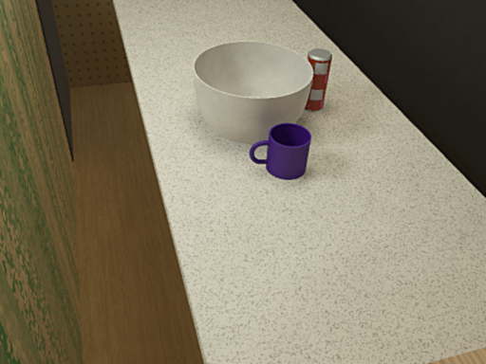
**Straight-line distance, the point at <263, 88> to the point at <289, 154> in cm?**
30.7

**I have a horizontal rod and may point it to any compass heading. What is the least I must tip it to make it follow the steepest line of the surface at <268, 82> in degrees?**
71

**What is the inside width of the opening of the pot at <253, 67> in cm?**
24.1

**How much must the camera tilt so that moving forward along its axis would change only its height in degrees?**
49

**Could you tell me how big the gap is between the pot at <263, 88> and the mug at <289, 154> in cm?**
1.9

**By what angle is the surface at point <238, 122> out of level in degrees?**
80

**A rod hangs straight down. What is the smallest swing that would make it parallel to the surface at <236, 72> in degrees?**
13

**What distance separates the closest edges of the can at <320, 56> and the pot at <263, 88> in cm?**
1.0

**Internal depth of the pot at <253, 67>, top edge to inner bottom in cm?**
12.4

